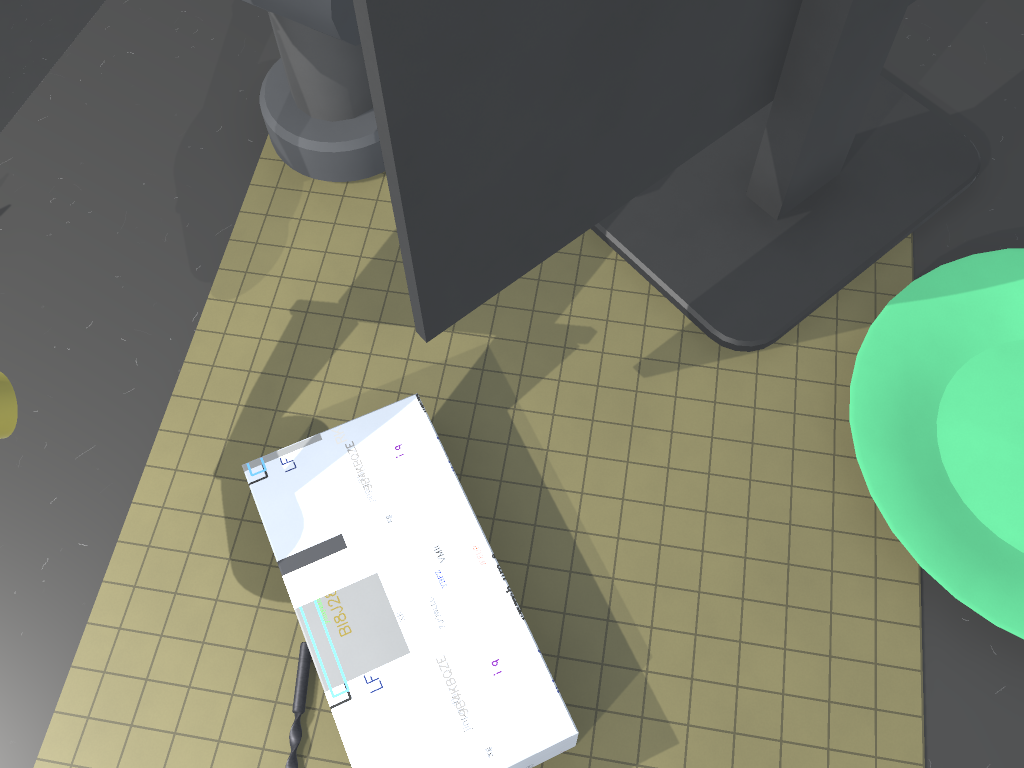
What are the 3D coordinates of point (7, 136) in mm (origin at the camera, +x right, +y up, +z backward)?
(-324, 159, -650)

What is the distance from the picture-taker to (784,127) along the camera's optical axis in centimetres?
54.0

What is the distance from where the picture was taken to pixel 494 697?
0.440 meters

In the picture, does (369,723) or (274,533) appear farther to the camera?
(274,533)

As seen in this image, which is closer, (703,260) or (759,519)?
(759,519)

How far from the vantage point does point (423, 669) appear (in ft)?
1.463

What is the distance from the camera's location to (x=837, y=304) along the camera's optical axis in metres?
0.577

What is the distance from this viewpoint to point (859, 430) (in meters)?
0.517

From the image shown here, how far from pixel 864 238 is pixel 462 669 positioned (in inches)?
13.36

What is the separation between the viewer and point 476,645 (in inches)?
17.74

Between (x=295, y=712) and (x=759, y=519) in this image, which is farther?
(x=759, y=519)

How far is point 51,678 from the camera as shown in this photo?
48.5 cm

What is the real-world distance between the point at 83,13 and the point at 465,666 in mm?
1642

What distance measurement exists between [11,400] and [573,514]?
26.7cm

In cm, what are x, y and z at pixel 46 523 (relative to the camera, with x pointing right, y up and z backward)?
(-24.1, -7.2, -52.3)

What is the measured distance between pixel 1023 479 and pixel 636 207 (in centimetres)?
25.7

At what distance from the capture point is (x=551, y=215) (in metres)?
0.464
